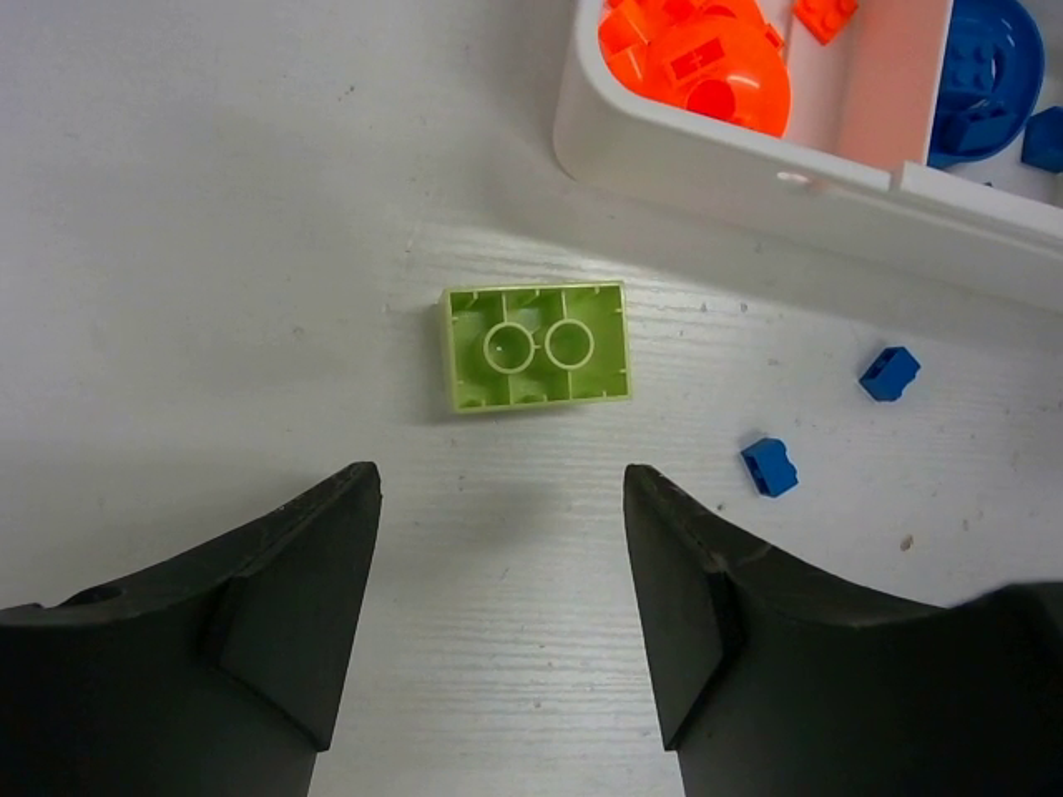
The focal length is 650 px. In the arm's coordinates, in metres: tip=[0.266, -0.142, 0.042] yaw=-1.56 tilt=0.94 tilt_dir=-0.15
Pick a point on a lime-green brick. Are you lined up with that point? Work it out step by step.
Lime-green brick: at (525, 347)
Spot straight below the gripper: (487, 469)
Offset right in the picture ≈ 0.007 m
Offset up in the picture ≈ 0.032 m
Picture right, in the arm's axes = (cos(yaw), sin(yaw)) = (cos(-1.56), sin(-1.56)) = (0.011, -1.000)
Picture up, in the arm's axes = (-sin(yaw), cos(yaw)) = (1.000, 0.011)
Move = offset right × picture right + offset up × picture up = 0.007 × (0.011, -1.000) + 0.032 × (1.000, 0.011) = (0.032, -0.007) m
New position = tip + move = (0.266, -0.142) + (0.032, -0.007) = (0.298, -0.149) m
Length of the move = √(0.032² + (-0.007)²) = 0.033 m
Lined up (within 0.02 m)? 0.033 ≥ 0.02, so no
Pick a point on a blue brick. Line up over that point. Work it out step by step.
Blue brick: at (894, 369)
Spot straight below the gripper: (487, 469)
Offset right in the picture ≈ 0.130 m
Offset up in the picture ≈ 0.030 m
Picture right, in the arm's axes = (cos(yaw), sin(yaw)) = (cos(-1.56), sin(-1.56)) = (0.011, -1.000)
Picture up, in the arm's axes = (-sin(yaw), cos(yaw)) = (1.000, 0.011)
Move = offset right × picture right + offset up × picture up = 0.130 × (0.011, -1.000) + 0.030 × (1.000, 0.011) = (0.031, -0.130) m
New position = tip + move = (0.266, -0.142) + (0.031, -0.130) = (0.297, -0.272) m
Length of the move = √(0.031² + (-0.130)²) = 0.134 m
Lined up before the move (within 0.02 m)? 0.134 ≥ 0.02, so no
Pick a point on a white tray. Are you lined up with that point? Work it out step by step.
White tray: at (847, 186)
Spot straight below the gripper: (487, 469)
Offset right in the picture ≈ 0.075 m
Offset up in the picture ≈ 0.065 m
Picture right, in the arm's axes = (cos(yaw), sin(yaw)) = (cos(-1.56), sin(-1.56)) = (0.011, -1.000)
Picture up, in the arm's axes = (-sin(yaw), cos(yaw)) = (1.000, 0.011)
Move = offset right × picture right + offset up × picture up = 0.075 × (0.011, -1.000) + 0.065 × (1.000, 0.011) = (0.066, -0.074) m
New position = tip + move = (0.266, -0.142) + (0.066, -0.074) = (0.332, -0.216) m
Length of the move = √(0.066² + (-0.074)²) = 0.099 m
Lined up (within 0.02 m)? 0.099 ≥ 0.02, so no
